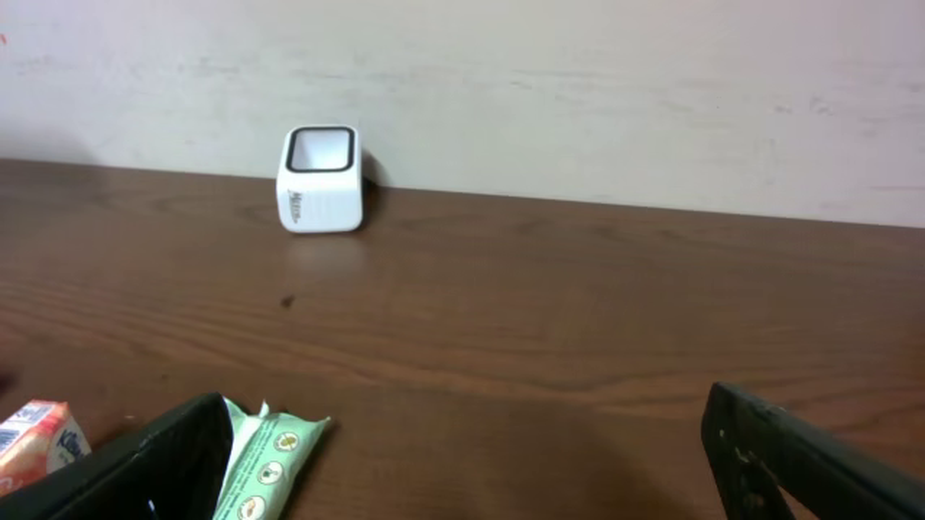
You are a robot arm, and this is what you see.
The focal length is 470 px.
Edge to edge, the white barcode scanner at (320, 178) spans 88mm.
